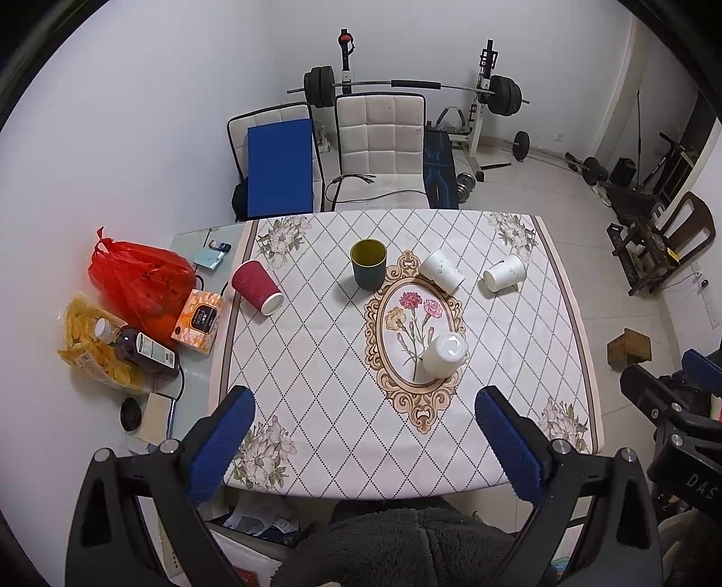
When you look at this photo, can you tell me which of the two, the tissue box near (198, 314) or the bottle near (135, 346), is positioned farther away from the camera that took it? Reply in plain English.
Comparing the bottle near (135, 346) and the tissue box near (198, 314), the more distant object is the tissue box.
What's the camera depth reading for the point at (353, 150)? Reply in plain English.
The point at (353, 150) has a depth from the camera of 1143 mm.
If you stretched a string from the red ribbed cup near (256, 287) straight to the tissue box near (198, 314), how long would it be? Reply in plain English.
The distance separating the red ribbed cup near (256, 287) and the tissue box near (198, 314) is roughly 160 mm.
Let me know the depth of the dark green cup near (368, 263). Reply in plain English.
The depth of the dark green cup near (368, 263) is 573 mm.
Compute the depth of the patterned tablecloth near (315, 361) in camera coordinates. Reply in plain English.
The patterned tablecloth near (315, 361) is at a depth of 542 mm.
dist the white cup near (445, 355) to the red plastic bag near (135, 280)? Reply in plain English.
The estimated distance from the red plastic bag near (135, 280) to the white cup near (445, 355) is 661 mm.
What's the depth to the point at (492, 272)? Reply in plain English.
Measured from the camera, the point at (492, 272) is 555 mm away.
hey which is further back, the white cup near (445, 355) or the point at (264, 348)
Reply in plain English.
Between the point at (264, 348) and the white cup near (445, 355), the one that lies farther from the camera is the point at (264, 348).
